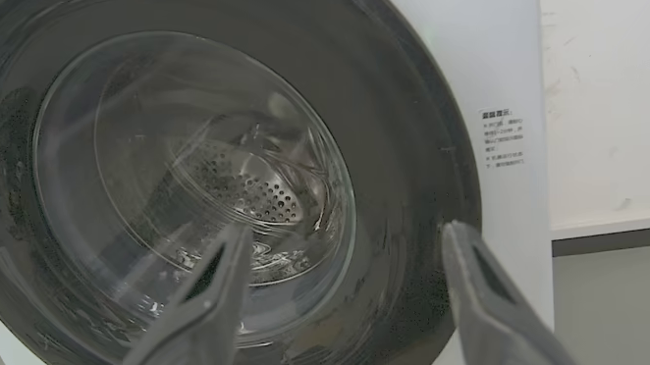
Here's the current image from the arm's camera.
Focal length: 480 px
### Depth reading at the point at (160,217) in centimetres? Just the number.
50.6

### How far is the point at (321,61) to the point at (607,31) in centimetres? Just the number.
65.8

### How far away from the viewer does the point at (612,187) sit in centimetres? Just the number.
88.4

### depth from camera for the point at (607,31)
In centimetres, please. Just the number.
78.3

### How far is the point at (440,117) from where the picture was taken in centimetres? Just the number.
31.6

